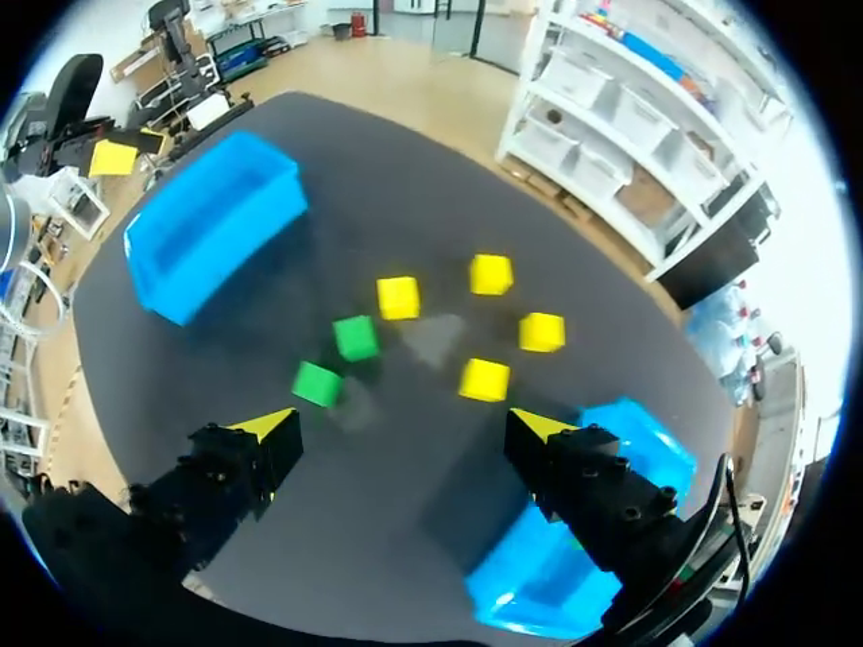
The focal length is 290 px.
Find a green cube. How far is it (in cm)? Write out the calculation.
Location: (355, 333)
Endpoints: (350, 317), (361, 359)
Span in pixels = √((361 - 350)² + (359 - 317)²) = 43 px
True span ≈ 3.7 cm
Distance from the camera = focal length × true span / span in pixels = 290 × 3.7 / 43 = 25.0 cm
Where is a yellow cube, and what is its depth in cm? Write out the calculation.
Location: (483, 380)
Endpoints: (481, 399), (489, 362)
Span in pixels = √((489 - 481)² + (399 - 362)²) = 38 px
True span ≈ 3.2 cm
Distance from the camera = focal length × true span / span in pixels = 290 × 3.2 / 38 = 24.4 cm
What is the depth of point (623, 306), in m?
0.30
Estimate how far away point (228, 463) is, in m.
0.05
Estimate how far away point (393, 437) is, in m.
0.23
